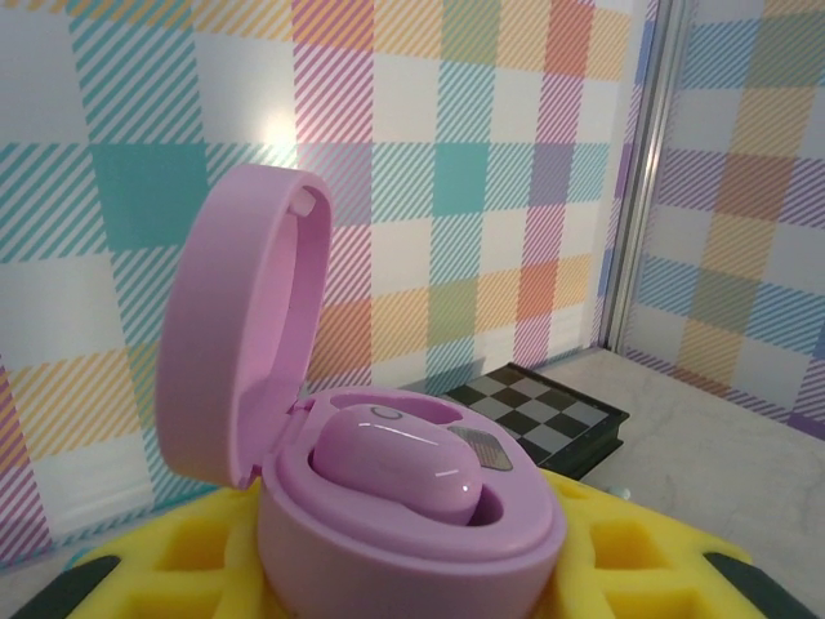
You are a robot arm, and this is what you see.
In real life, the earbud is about 2.1 cm long.
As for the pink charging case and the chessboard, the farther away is the chessboard.
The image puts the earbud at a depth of 5.8 cm.
